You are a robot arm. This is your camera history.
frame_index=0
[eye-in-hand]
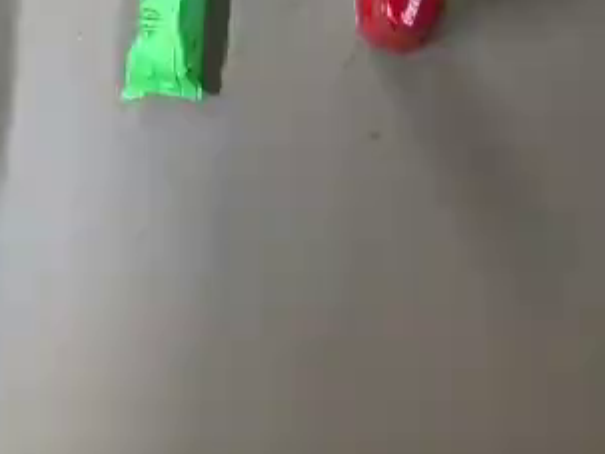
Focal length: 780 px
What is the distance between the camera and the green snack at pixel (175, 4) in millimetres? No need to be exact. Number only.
504
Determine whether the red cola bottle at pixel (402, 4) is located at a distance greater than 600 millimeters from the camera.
No
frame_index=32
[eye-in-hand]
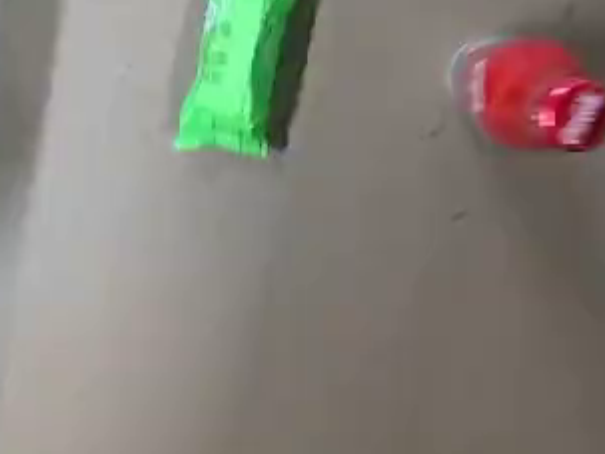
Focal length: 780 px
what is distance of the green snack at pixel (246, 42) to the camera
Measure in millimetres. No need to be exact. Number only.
426
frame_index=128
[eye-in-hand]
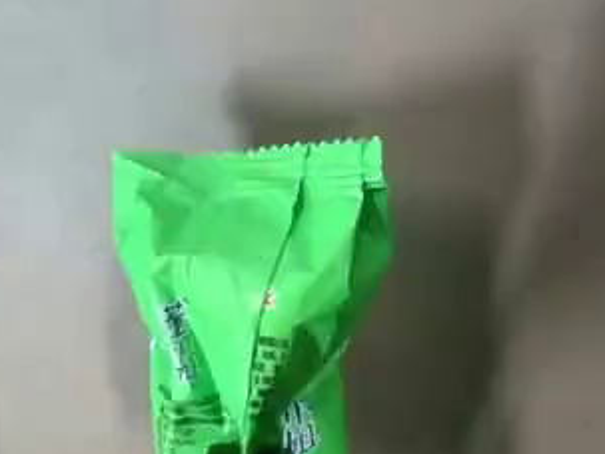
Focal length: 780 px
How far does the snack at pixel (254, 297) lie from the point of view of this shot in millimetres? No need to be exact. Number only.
137
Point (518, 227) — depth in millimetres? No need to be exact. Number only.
171
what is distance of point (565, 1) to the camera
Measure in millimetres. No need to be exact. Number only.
148
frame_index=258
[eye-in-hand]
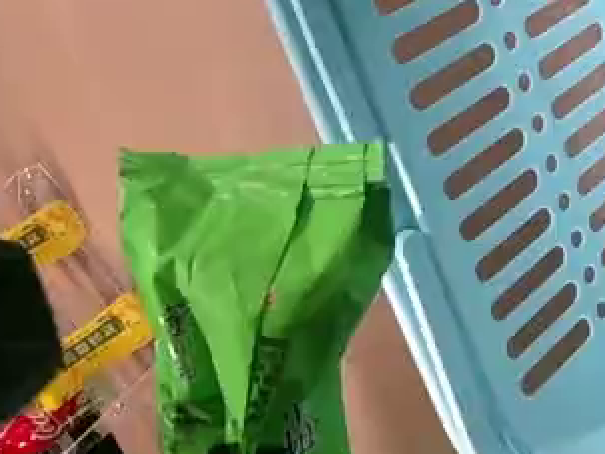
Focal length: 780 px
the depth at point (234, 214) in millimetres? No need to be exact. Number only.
154
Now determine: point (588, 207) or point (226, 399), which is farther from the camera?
point (588, 207)
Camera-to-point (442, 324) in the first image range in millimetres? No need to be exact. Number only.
586
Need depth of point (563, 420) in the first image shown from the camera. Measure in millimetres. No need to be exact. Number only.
600
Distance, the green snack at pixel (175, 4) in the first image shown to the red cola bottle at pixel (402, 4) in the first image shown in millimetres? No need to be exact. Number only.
199
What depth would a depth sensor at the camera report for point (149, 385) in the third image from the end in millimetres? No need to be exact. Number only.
524
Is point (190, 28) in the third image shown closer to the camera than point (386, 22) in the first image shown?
Yes
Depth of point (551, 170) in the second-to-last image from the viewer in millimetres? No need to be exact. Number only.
164
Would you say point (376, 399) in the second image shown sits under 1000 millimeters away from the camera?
Yes
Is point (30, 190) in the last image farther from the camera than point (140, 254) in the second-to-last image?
Yes
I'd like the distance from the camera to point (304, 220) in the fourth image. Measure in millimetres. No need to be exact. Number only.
150
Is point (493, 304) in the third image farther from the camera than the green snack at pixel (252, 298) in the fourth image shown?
Yes
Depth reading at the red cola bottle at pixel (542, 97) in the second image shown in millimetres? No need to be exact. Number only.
297
